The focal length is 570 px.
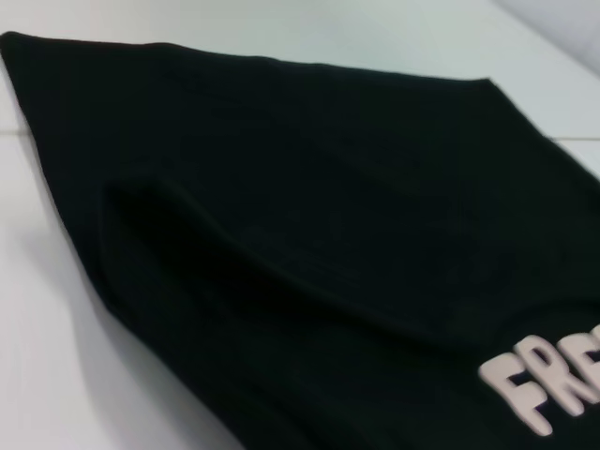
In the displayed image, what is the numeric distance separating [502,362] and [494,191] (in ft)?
0.655

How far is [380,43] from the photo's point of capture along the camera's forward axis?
681mm

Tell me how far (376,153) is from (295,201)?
11.4 centimetres

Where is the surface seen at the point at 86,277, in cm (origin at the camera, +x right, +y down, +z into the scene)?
(-9.8, 2.3, 27.2)

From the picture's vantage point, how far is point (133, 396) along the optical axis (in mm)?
236

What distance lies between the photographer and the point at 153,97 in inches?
16.32

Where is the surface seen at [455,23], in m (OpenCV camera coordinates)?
(0.245, -0.312, 0.879)

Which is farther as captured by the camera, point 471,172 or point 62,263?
point 471,172

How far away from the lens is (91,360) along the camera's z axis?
0.241 m

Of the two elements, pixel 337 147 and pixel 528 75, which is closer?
pixel 337 147

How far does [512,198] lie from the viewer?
1.627 ft

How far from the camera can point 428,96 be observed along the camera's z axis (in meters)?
0.597

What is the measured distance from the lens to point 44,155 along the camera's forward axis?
32.7 cm

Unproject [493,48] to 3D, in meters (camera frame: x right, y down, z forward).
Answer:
(0.297, -0.268, 0.858)

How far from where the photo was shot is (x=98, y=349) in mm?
246

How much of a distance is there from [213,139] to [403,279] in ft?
0.546

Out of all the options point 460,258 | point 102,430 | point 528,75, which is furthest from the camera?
point 528,75

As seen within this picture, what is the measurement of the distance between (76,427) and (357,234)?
217 mm

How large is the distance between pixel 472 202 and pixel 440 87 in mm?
211

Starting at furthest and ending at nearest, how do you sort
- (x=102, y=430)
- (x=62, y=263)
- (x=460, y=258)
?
(x=460, y=258) → (x=62, y=263) → (x=102, y=430)

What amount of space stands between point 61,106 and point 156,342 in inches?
7.51

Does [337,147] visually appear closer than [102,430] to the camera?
No

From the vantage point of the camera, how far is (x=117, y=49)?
442 mm
